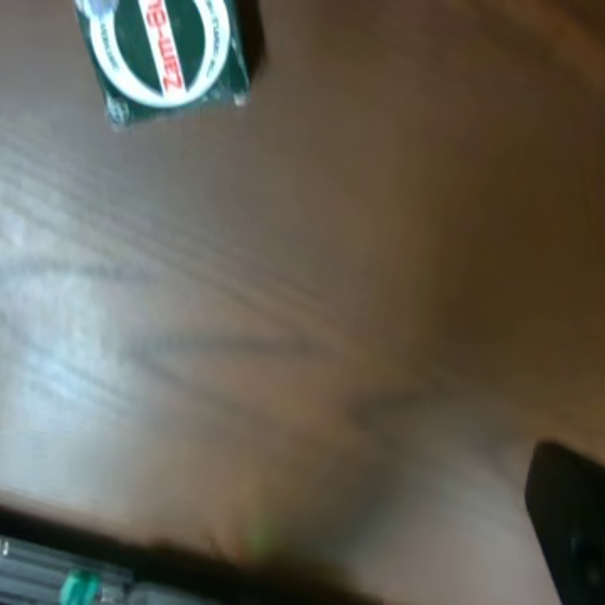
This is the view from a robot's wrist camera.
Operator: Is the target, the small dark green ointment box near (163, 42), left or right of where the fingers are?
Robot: left
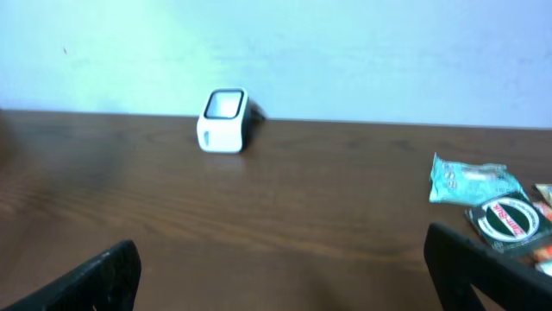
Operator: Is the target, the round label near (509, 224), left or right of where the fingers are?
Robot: right
